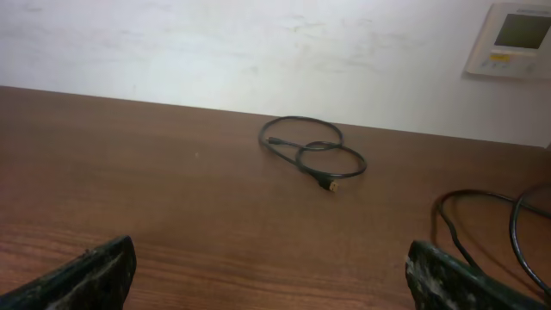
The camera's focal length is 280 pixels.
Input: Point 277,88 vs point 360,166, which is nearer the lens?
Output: point 360,166
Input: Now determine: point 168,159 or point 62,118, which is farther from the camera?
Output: point 62,118
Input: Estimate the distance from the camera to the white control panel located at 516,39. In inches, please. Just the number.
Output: 19.7
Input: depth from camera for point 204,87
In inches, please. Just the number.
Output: 23.9
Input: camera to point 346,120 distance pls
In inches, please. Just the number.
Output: 24.4
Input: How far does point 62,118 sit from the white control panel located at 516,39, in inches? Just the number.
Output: 33.6
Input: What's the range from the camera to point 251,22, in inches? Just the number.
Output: 21.0
